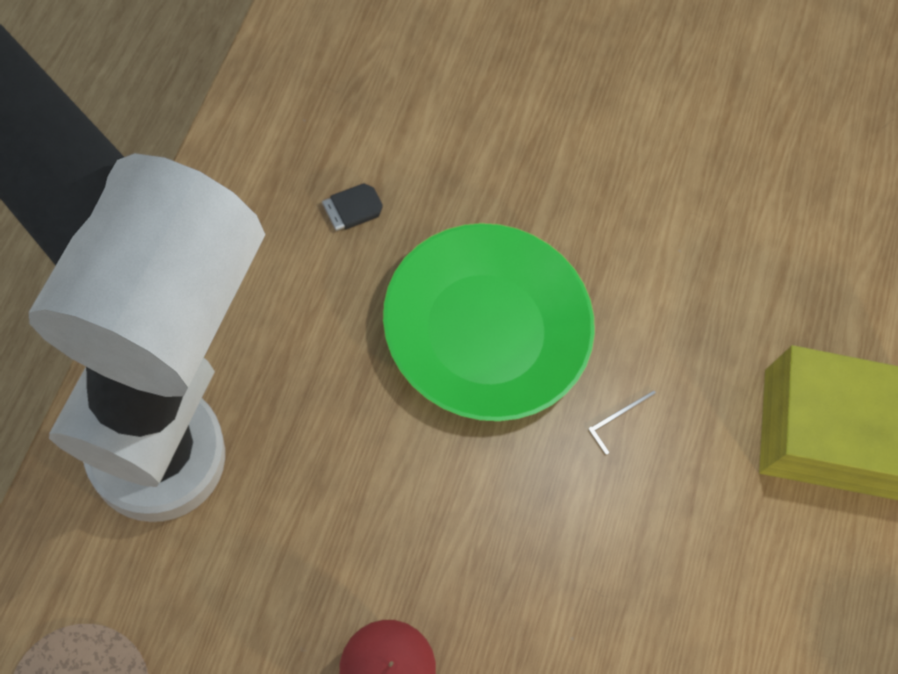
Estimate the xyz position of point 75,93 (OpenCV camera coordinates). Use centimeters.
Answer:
(-64.9, -42.3, 196.2)

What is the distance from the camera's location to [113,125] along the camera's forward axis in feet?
6.388

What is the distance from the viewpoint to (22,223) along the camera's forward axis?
519 millimetres

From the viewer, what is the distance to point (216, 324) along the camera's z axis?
19.49 inches

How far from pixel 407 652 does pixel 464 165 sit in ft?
1.357

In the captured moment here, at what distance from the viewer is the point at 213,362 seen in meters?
0.868

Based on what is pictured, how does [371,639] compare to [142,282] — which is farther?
[371,639]

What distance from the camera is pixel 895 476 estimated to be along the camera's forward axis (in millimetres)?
838

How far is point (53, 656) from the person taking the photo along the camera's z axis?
2.536ft

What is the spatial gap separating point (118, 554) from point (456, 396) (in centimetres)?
27.1

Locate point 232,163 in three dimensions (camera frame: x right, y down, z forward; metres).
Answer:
(-0.179, -0.143, 0.933)

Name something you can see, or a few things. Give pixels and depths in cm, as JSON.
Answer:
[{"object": "plate", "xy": [488, 322], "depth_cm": 90.1}, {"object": "plug", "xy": [352, 206], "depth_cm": 91.9}]

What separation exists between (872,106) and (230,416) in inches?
25.09

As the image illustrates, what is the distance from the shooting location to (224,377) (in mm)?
864

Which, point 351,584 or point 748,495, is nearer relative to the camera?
point 351,584

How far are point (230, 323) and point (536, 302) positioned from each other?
0.244 meters

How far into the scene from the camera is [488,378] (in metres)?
0.884

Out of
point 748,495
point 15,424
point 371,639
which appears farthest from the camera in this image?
point 15,424
